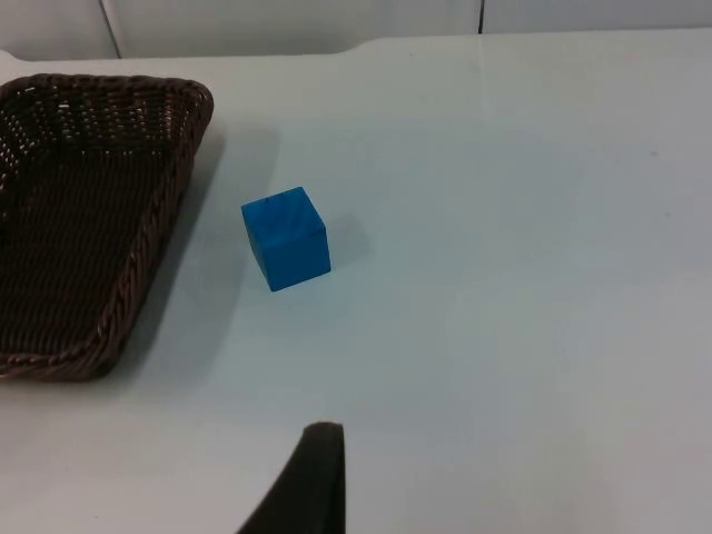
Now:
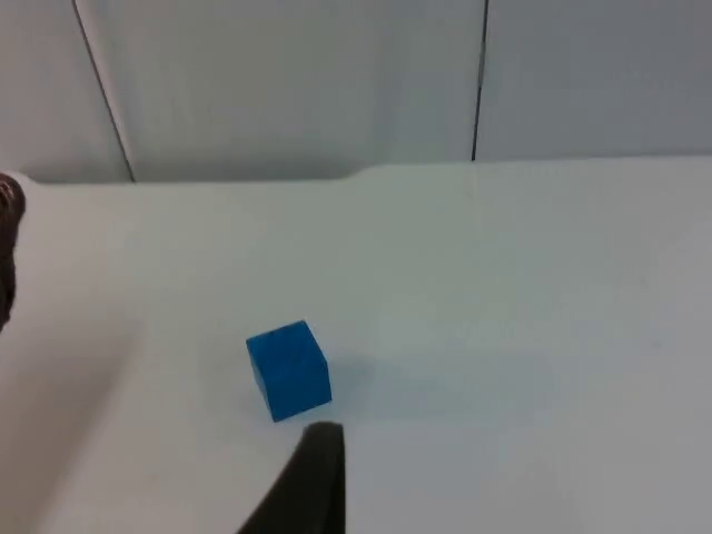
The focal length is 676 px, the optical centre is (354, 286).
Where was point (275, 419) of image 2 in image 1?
[272, 289]
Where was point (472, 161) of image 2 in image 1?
[479, 34]
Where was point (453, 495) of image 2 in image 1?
[455, 358]
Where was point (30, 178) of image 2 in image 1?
[12, 56]
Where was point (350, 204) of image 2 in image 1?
[350, 80]
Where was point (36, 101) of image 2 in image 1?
out of view
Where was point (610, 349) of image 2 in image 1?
[620, 219]
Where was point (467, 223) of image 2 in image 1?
[474, 97]
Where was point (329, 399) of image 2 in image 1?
[329, 269]
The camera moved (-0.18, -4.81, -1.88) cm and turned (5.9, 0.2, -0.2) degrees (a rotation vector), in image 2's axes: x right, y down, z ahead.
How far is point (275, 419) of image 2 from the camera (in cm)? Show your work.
Match in image 1: (272, 289)
Lens distortion: small
Without the rotation = (272, 289) rotated by (-5.9, -0.2, 0.2) degrees = (269, 359)
Parallax in y = 359 − 419 = -60 px
Pixels from centre = 359 − 286 = 73 px
Depth = (focal length × move down − pixels from centre × move ahead) ÷ parallax = (676 × (-4.81) − 73 × (-1.88)) ÷ (-60) = (-3251.56 − (-137.24)) ÷ (-60) = -3114.32 ÷ (-60) = 51.9 cm
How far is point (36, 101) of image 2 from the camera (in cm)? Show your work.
Match in image 1: out of view, so can't triangulate
Estimated depth ≈ 73.7 cm
